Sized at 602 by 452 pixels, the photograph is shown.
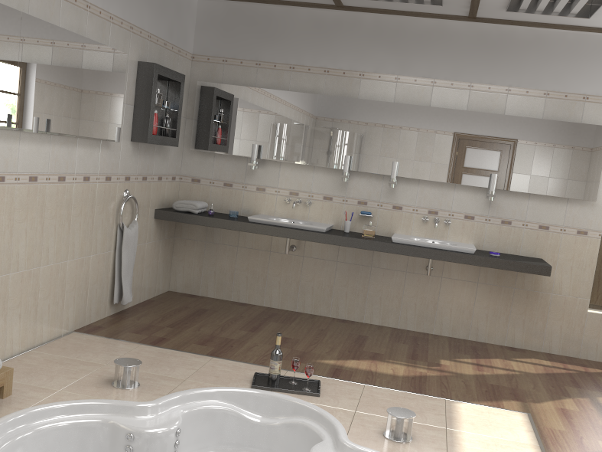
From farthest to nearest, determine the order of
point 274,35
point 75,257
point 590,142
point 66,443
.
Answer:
point 274,35
point 590,142
point 75,257
point 66,443

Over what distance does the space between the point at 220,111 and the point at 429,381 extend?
2.96 m

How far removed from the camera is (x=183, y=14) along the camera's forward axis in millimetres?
5739

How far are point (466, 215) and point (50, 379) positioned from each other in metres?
3.53

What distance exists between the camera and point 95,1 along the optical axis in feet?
14.3

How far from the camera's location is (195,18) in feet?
19.7

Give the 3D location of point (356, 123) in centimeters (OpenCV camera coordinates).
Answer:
(47, -86, 573)

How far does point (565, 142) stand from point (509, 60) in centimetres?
80

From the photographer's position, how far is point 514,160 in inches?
216

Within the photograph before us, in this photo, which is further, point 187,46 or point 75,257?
point 187,46

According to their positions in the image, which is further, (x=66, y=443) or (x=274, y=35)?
(x=274, y=35)

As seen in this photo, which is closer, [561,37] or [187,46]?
[561,37]

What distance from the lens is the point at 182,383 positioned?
385cm

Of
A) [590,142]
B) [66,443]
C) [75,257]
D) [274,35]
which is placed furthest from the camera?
[274,35]

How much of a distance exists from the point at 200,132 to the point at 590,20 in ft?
10.6

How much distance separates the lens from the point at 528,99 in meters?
5.52

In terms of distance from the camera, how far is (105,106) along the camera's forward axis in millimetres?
4476

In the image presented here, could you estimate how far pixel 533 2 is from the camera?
496 cm

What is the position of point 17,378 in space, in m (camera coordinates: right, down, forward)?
(-1.51, 0.81, 3.62)

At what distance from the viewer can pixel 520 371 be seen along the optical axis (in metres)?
4.96

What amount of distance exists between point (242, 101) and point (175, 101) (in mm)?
621

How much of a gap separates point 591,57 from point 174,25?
11.0 ft

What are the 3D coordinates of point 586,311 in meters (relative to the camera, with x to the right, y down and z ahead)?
(2.36, 0.70, 5.54)
